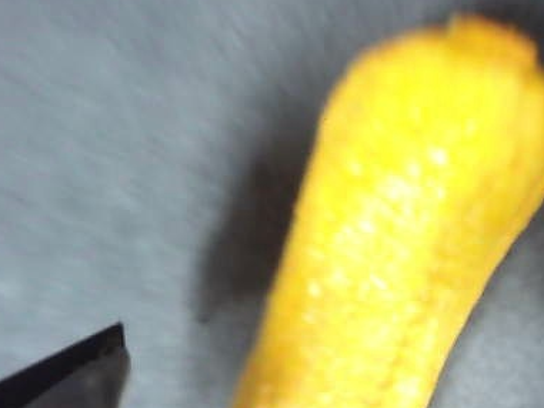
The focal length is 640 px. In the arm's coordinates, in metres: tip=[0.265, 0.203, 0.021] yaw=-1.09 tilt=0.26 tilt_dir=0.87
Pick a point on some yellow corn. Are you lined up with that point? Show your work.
Yellow corn: at (390, 308)
Spot straight below the gripper: (357, 343)
Gap right in the image ≈ 0.008 m
Gap up in the image ≈ 0.011 m
Image right, in the arm's axes = (cos(yaw), sin(yaw)) = (cos(-1.09), sin(-1.09)) = (0.462, -0.887)
Image up, in the arm's axes = (-sin(yaw), cos(yaw)) = (0.887, 0.462)
Move = gap right · image right + gap up · image up = 0.008 · (0.462, -0.887) + 0.011 · (0.887, 0.462) = (0.013, -0.002) m
Goal = tip + move = (0.265, 0.203) + (0.013, -0.002) = (0.278, 0.201) m
Length of the move = √(0.013² + (-0.002)²) = 0.013 m
Lined up (within 0.02 m)? 0.013 < 0.02, so yes
